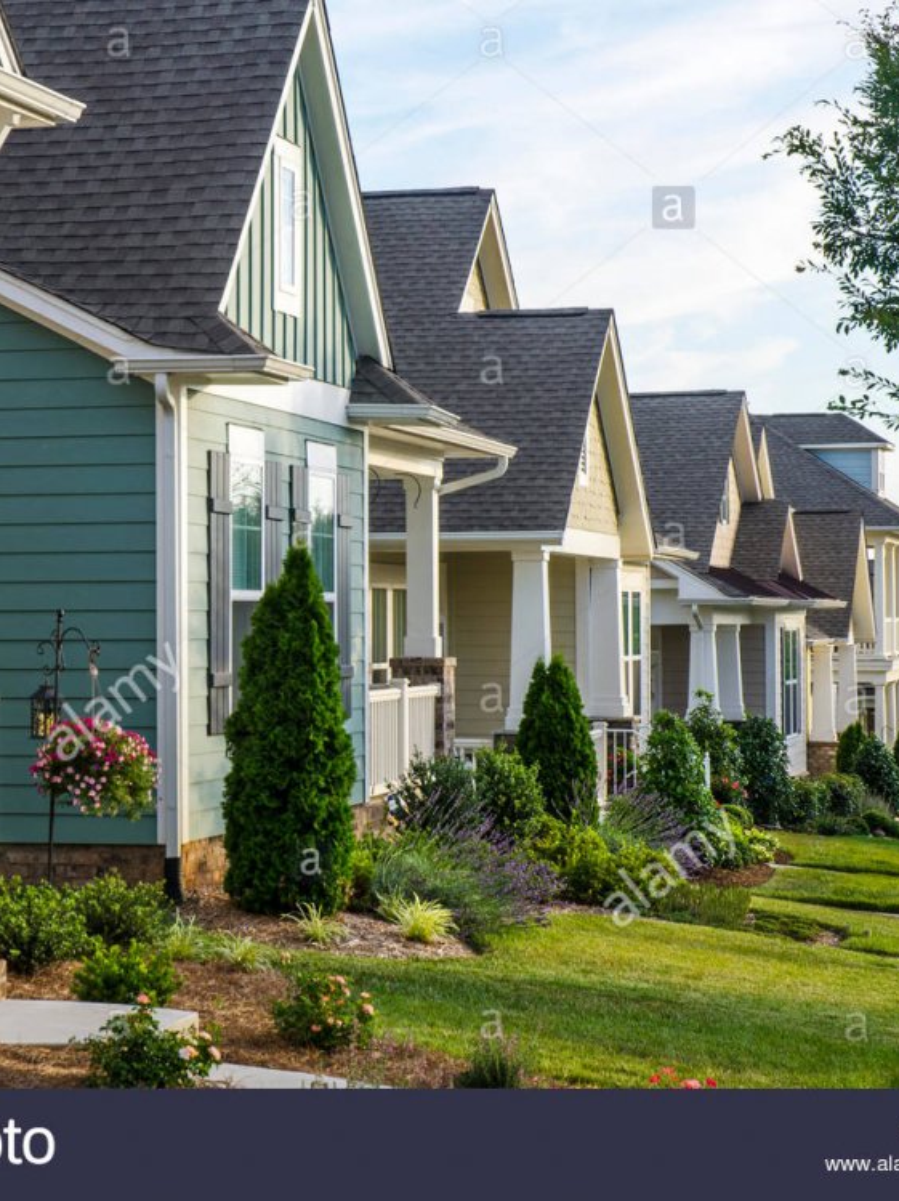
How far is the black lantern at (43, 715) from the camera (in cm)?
1362.5
